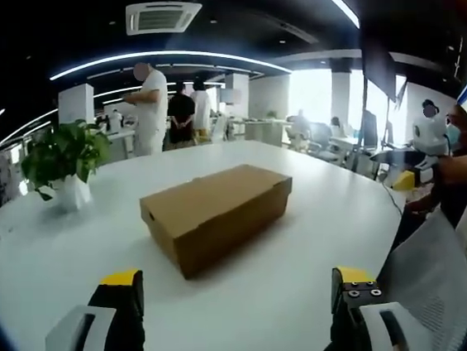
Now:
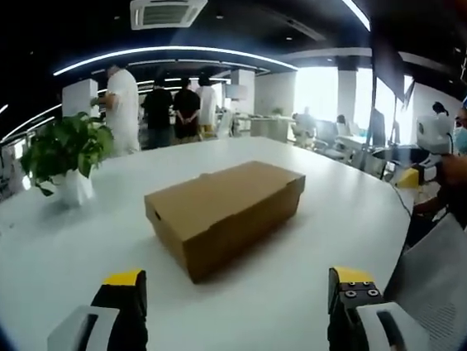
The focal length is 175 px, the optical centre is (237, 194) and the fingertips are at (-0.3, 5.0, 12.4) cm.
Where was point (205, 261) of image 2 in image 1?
[196, 258]
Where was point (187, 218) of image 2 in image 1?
[179, 219]
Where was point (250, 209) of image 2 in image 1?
[237, 209]
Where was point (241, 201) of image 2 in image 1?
[230, 202]
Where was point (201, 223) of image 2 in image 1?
[191, 223]
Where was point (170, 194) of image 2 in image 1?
[164, 197]
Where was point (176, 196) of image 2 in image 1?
[169, 198]
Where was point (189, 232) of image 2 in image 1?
[180, 230]
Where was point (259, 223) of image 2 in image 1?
[248, 222]
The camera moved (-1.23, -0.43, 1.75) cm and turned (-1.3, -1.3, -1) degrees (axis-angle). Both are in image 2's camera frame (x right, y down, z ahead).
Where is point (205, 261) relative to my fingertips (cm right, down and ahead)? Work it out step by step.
Match in image 1: (196, 258)
Lens distortion: small
Corrected for the turn = (196, 258) rotated by (1.3, 1.3, 1) degrees = (199, 253)
Parallax in y = 253 - 261 = -8 px, too small to triangulate
Depth by eye ≈ 23.2 cm
Right of the camera ≈ -4.6 cm
Down from the camera ≈ 9.5 cm
Offset = (right, down, depth) - fingertips = (-4.6, 9.5, 23.2) - (-0.3, 5.0, 12.4) = (-4.3, 4.5, 10.8) cm
Would closing now pinch that exact spot? no
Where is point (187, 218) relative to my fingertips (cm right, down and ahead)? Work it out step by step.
Match in image 1: (179, 219)
Lens distortion: small
Corrected for the turn = (179, 219) rotated by (1.3, 1.3, 1) degrees = (183, 214)
Parallax in x = 183 - 187 = -4 px, too small to triangulate
Depth by eye ≈ 22.7 cm
Right of the camera ≈ -6.8 cm
Down from the camera ≈ 3.3 cm
Offset = (right, down, depth) - fingertips = (-6.8, 3.3, 22.7) - (-0.3, 5.0, 12.4) = (-6.5, -1.7, 10.3) cm
Would closing now pinch that exact spot? no
